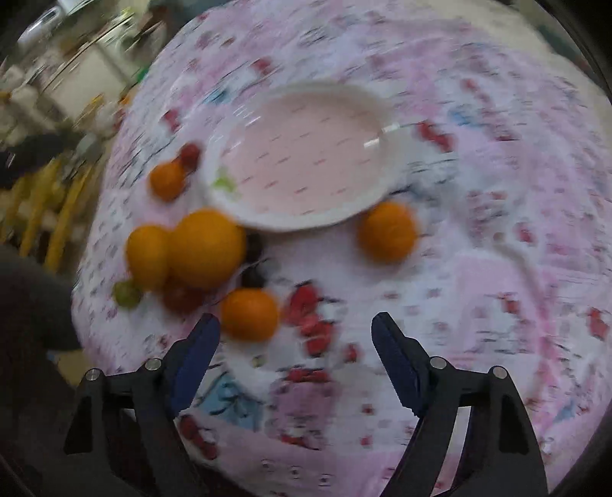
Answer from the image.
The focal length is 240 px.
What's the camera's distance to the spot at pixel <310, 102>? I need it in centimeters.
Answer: about 23.6 cm
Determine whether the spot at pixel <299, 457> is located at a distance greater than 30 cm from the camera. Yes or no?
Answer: no
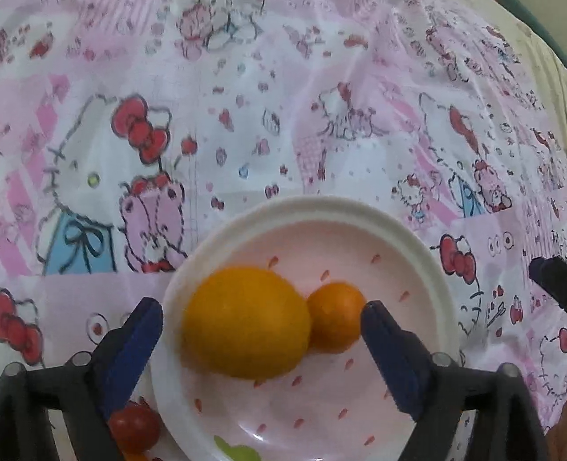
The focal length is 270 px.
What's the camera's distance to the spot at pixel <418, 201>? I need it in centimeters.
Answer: about 20.4 cm
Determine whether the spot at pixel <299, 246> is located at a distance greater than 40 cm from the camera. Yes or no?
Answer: no
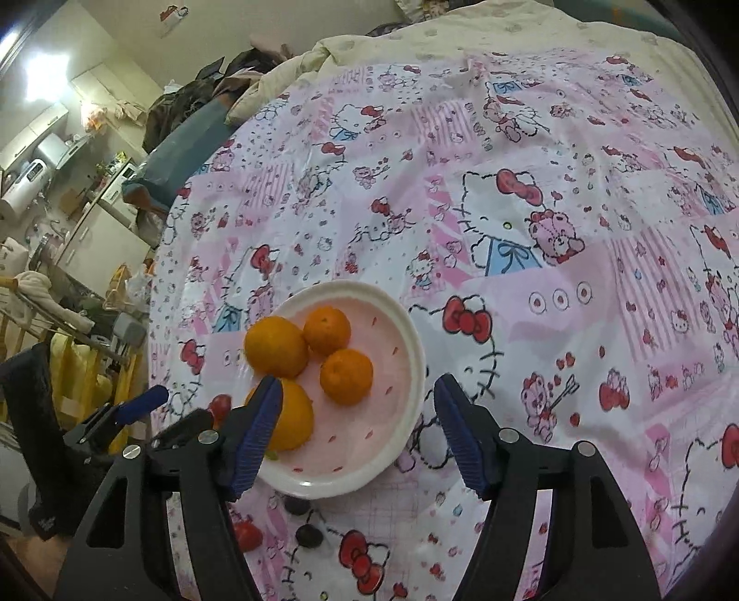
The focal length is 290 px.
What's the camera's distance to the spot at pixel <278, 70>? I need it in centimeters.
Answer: about 63.3 cm
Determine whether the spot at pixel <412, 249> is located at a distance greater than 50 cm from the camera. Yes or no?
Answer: no
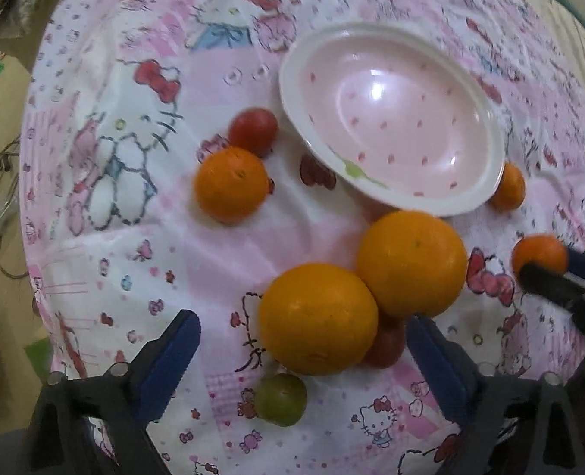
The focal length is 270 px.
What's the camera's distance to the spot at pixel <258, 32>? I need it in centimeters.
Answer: about 18.5 cm
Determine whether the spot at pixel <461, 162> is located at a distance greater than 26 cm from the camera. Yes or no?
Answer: no
